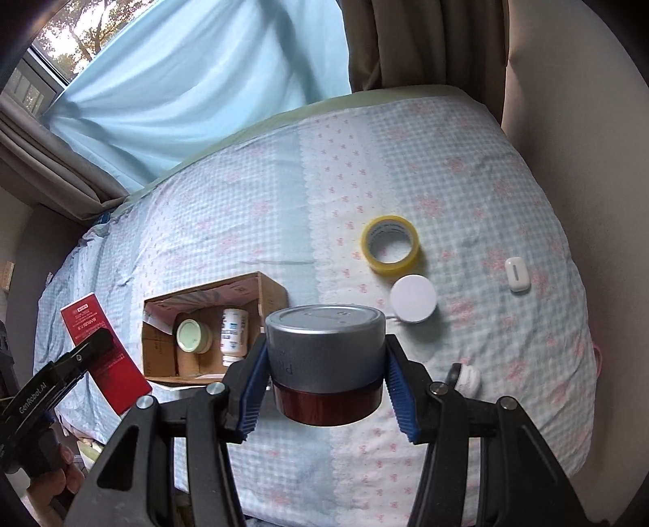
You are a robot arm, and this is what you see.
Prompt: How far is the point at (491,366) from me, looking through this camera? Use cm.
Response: 30.7 cm

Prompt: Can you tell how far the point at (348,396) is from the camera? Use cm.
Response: 8.3 cm

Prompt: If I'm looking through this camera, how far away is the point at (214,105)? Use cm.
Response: 72.6 cm

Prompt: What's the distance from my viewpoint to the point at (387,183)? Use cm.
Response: 45.8 cm

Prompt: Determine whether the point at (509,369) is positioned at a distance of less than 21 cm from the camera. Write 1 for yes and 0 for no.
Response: 0

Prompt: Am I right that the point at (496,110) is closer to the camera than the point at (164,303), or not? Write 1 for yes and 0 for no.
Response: 0

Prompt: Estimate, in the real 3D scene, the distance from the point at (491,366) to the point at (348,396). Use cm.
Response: 34.9 cm

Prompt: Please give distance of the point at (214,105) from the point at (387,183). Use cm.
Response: 78.3 cm

